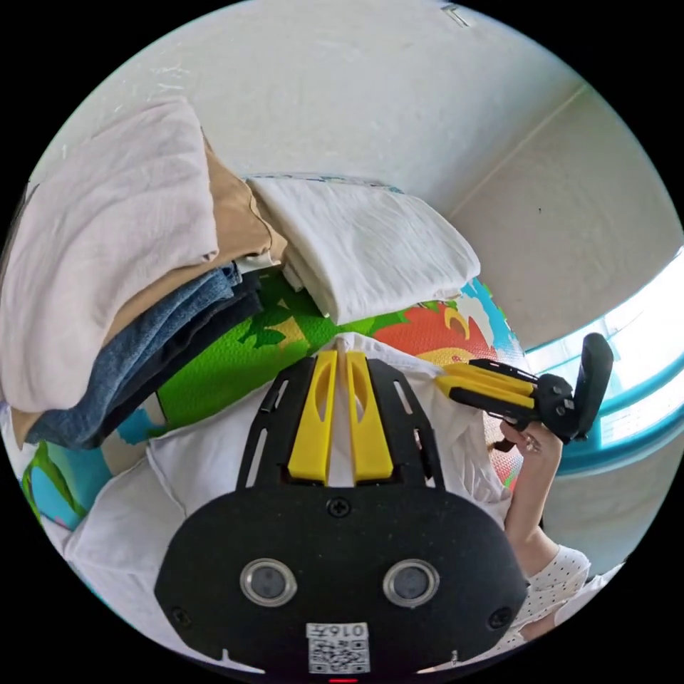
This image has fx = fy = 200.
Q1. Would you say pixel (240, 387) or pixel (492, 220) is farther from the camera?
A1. pixel (492, 220)

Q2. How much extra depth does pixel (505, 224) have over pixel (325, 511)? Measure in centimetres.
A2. approx. 96.0 cm

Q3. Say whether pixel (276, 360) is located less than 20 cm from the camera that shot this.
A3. no

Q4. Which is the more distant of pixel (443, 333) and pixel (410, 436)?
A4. pixel (443, 333)

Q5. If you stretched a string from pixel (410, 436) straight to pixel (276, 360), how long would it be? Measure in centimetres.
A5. approx. 21.1 cm

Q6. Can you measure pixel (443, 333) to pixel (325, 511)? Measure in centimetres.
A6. approx. 42.0 cm

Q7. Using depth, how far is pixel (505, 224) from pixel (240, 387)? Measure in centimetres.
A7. approx. 176.2 cm

